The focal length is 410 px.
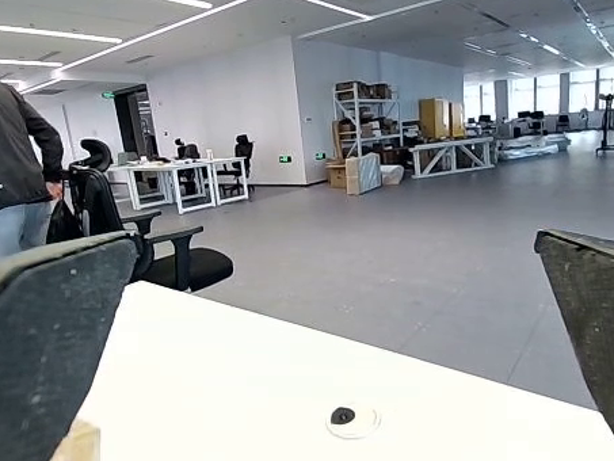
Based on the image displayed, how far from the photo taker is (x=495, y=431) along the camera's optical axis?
0.399m

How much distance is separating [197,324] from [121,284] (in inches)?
25.71

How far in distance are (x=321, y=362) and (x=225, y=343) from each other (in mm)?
166

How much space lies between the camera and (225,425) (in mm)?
459

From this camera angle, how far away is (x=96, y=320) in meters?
0.081

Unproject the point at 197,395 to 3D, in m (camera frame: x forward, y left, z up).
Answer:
(0.519, 0.135, -0.203)

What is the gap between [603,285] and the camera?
7.2 centimetres

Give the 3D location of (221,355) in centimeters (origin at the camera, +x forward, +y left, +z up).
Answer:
(60.0, 12.2, -17.9)

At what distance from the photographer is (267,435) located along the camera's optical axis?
0.434 meters

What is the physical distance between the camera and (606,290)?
71mm

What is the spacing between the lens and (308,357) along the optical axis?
56.9 cm

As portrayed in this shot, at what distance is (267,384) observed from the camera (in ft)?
1.703

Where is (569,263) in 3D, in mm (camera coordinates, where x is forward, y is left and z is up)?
(82, -54, -7)

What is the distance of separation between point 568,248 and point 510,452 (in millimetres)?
376

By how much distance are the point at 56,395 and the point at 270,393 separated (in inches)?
18.20

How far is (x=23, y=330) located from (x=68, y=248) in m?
0.016

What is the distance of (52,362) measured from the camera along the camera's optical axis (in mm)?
69

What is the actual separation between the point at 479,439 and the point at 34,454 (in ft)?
1.382
